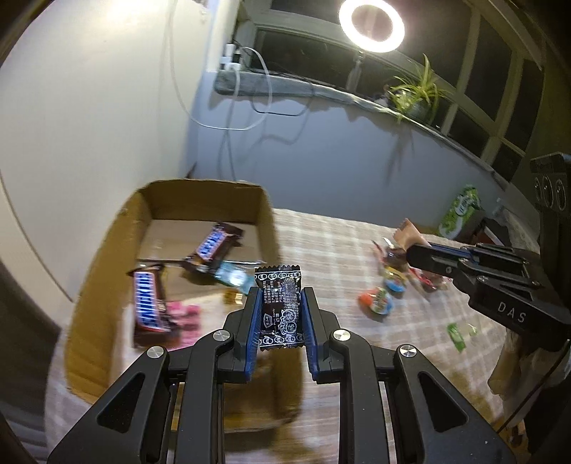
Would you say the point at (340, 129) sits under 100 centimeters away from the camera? Yes.
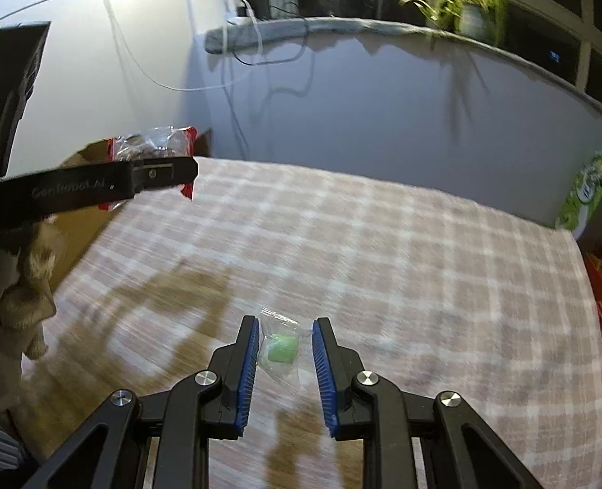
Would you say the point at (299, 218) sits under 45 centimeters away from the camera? Yes.
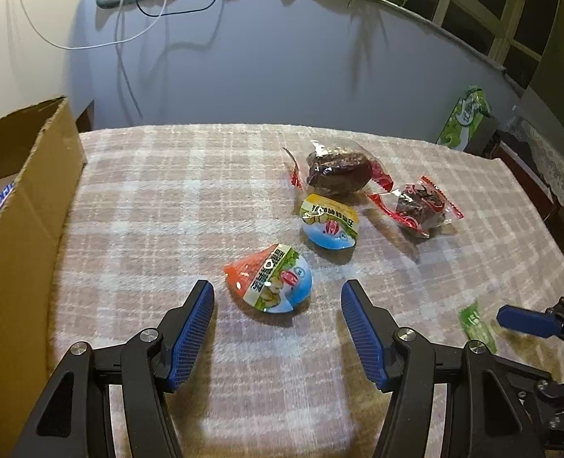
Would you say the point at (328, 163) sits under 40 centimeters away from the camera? Yes.
